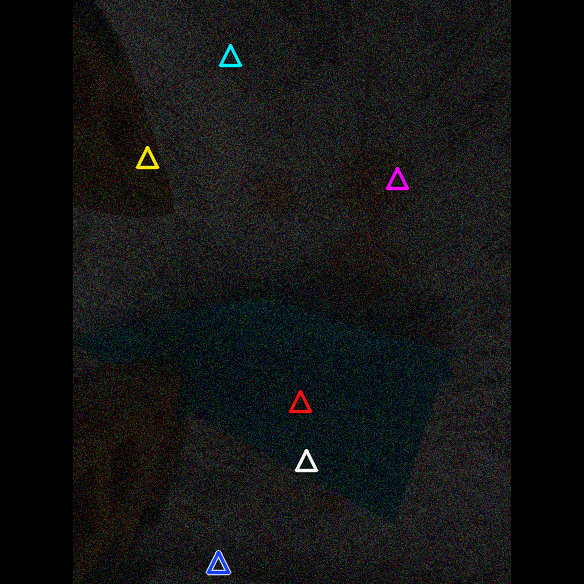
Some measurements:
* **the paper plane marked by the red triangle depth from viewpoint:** 0.16 m
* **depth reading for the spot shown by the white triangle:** 0.14 m
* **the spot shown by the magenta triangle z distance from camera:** 0.13 m
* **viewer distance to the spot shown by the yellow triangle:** 0.08 m
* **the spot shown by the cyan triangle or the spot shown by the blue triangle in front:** the spot shown by the cyan triangle
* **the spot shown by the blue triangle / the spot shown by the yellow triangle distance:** 0.74 m
